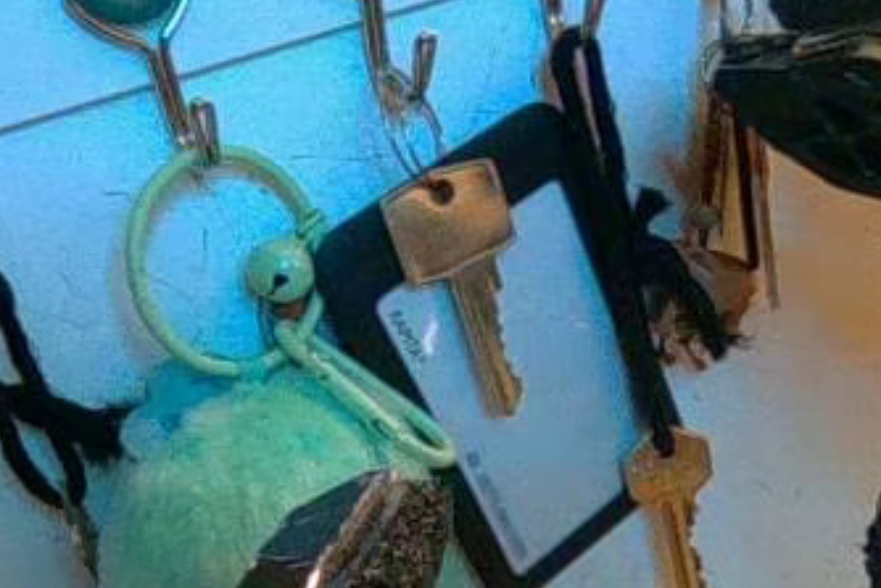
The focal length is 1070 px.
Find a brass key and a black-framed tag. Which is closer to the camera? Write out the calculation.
Brass key: at (449, 217), depth ~ 21.7 cm
Black-framed tag: at (542, 494), depth ~ 25.6 cm
Compare the depths: 21.7 < 25.6
Closer: brass key
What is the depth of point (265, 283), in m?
0.206
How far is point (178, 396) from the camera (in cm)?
19.6
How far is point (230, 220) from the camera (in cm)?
20.4
